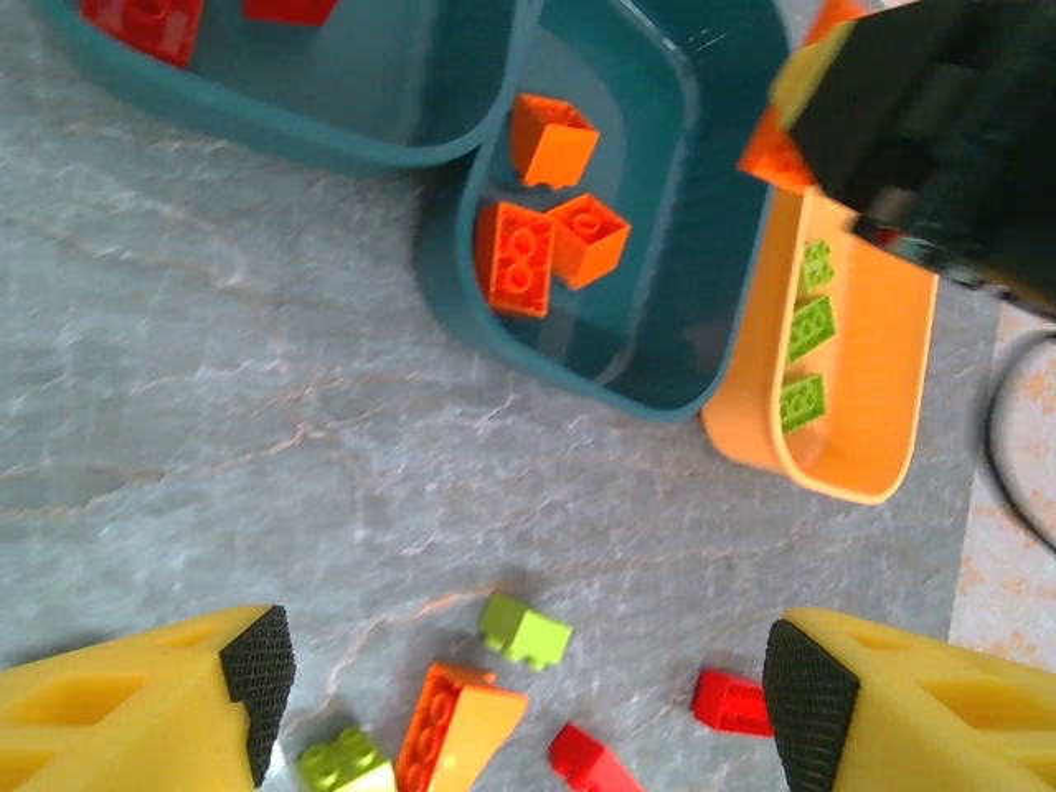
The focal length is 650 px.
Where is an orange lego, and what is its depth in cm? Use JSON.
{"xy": [464, 718], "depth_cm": 28.5}
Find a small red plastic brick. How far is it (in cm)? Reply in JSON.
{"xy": [731, 702], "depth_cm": 40.6}
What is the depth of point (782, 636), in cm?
8.7
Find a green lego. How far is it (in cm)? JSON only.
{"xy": [533, 639], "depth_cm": 30.6}
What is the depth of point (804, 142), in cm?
20.9
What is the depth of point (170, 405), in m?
0.246
